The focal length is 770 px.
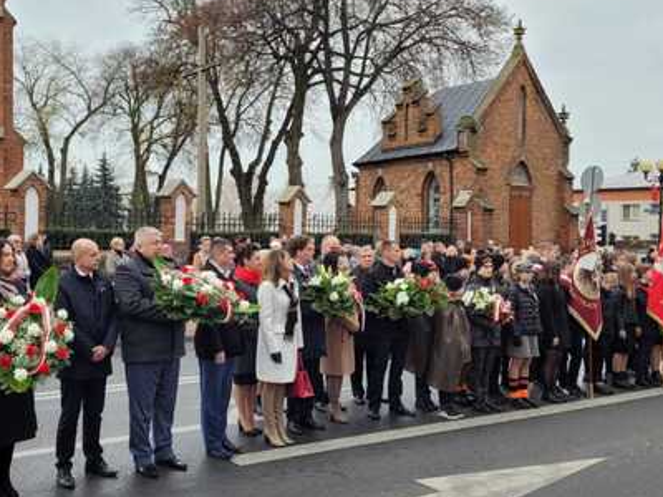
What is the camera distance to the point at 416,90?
3730 centimetres

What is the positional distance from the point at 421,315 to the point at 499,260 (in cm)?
144

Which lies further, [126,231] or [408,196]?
[408,196]

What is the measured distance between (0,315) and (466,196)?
27.9m

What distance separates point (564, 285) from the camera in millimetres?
10530

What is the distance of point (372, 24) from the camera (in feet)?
107

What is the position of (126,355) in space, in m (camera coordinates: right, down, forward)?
(-1.73, 0.90, 6.40)

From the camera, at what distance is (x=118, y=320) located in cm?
637

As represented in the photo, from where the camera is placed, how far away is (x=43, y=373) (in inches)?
211

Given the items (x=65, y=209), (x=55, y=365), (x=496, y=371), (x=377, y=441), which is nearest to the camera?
(x=55, y=365)

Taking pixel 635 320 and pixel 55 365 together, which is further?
pixel 635 320

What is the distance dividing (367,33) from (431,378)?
25949 mm

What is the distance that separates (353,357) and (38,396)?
3896mm

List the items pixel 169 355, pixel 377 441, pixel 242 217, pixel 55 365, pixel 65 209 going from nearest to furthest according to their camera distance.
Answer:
1. pixel 55 365
2. pixel 169 355
3. pixel 377 441
4. pixel 65 209
5. pixel 242 217

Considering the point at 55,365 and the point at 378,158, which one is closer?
the point at 55,365

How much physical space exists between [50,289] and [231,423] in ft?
10.8

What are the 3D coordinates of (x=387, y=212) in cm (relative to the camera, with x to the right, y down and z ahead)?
(199, -129, 2792)

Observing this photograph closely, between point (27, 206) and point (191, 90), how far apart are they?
18.4 metres

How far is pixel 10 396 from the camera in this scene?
17.9 feet

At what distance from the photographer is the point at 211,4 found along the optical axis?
31271 mm

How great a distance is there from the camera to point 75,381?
20.0 feet

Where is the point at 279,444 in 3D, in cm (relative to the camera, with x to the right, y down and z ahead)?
(-51, 189, 740)

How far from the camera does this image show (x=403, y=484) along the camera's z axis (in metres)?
6.35
